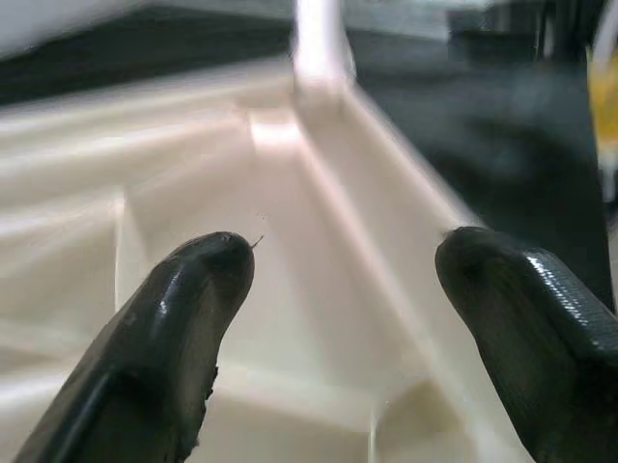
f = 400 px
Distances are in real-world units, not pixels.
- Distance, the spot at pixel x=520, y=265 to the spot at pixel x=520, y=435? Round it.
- 3 centimeters
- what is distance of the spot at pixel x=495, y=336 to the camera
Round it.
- 8 centimeters
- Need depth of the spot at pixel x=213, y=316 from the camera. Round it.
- 8 centimeters
